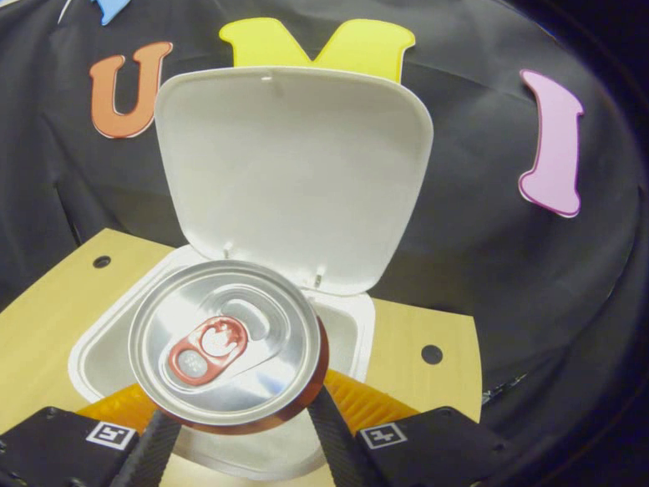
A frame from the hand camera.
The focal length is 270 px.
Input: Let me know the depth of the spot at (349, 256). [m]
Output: 0.204
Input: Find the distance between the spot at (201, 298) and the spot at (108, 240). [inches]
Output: 30.7
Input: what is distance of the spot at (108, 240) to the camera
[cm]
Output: 59.7
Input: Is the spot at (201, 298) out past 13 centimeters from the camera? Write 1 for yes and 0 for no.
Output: 0
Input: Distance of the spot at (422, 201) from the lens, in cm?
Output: 44.3
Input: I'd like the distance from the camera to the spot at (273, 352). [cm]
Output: 8.2
